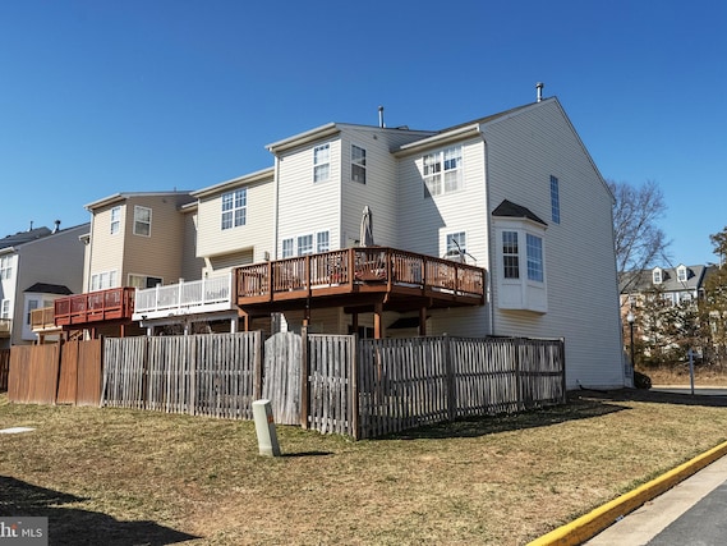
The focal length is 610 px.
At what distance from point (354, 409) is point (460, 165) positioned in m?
13.8

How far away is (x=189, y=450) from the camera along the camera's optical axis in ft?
31.8

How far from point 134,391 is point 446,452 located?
350 inches

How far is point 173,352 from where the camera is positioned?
1429 cm

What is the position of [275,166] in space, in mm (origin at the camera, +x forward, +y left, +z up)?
(24276, 3522, 4238)

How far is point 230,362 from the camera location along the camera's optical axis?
12927 millimetres

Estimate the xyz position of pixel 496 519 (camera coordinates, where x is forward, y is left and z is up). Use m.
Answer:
(6.16, -1.35, -2.51)

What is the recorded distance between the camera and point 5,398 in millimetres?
20244

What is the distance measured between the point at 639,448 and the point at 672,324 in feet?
153

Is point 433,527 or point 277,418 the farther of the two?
point 277,418

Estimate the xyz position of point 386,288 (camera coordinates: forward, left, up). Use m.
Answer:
(17.18, -0.65, -0.43)

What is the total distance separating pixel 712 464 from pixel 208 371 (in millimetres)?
9907

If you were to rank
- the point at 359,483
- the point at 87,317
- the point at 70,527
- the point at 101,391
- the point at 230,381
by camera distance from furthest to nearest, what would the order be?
the point at 87,317
the point at 101,391
the point at 230,381
the point at 359,483
the point at 70,527

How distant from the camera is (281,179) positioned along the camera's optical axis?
2391 centimetres

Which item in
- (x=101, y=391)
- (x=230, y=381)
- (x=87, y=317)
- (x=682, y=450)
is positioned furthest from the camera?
(x=87, y=317)

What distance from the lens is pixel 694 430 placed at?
43.6 feet

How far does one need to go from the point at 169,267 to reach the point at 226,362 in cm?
2029

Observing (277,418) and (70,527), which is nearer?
(70,527)

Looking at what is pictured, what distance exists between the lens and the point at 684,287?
7023 cm

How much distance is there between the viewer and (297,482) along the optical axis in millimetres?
7706

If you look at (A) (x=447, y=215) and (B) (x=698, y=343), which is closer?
(A) (x=447, y=215)

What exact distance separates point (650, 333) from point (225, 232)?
41051 mm

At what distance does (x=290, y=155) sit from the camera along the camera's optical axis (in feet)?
77.5
